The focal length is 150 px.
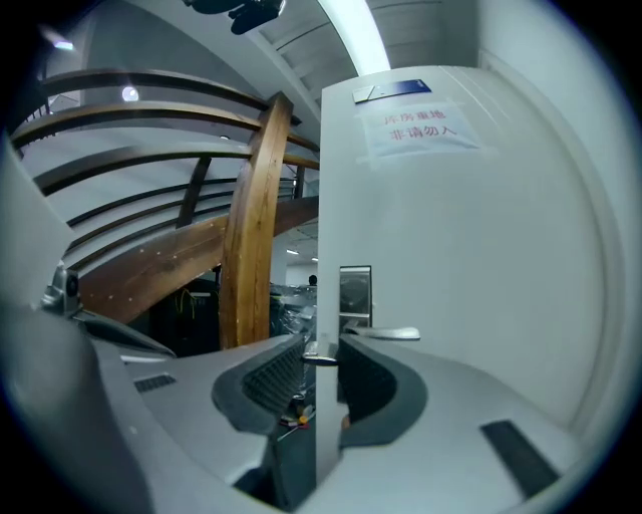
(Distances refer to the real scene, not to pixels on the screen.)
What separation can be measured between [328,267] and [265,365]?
0.289 meters

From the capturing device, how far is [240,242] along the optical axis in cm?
50.4

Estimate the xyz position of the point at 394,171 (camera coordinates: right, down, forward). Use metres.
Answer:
(0.171, -0.206, 0.309)

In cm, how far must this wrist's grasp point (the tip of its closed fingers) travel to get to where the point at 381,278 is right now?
22.4

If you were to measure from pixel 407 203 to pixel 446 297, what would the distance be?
0.673 feet

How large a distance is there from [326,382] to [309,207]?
114.6 cm

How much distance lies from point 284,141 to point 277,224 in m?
0.481

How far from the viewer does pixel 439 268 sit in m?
0.245

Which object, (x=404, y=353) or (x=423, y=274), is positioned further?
(x=423, y=274)

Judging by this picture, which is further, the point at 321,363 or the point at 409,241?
the point at 409,241

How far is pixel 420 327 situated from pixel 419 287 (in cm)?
7.7

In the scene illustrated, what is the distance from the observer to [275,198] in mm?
648

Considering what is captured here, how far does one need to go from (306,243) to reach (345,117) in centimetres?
332.6

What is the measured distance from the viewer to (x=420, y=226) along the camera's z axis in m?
0.271

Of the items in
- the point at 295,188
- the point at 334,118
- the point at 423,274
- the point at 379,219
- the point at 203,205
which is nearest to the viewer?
the point at 423,274

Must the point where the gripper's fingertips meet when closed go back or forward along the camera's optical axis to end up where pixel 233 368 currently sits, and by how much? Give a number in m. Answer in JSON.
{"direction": "back", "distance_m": 0.056}

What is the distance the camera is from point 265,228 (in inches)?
23.33

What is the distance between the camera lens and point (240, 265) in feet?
1.596

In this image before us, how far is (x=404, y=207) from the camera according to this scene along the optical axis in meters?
0.290

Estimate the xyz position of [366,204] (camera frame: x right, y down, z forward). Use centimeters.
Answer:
(10.2, -12.4, 32.9)

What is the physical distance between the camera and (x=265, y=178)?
0.596 meters

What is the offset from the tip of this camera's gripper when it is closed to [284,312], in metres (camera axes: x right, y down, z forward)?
(-0.237, 0.297, 0.826)

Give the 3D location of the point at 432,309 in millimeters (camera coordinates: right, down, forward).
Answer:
(206, 96, 239)

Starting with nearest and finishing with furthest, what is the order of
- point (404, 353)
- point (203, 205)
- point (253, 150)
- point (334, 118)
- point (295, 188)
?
point (404, 353), point (334, 118), point (253, 150), point (203, 205), point (295, 188)

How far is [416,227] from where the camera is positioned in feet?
0.900

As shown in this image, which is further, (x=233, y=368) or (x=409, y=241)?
(x=409, y=241)

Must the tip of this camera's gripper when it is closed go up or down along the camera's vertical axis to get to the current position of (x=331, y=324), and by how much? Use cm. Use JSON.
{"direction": "down", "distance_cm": 9.5}
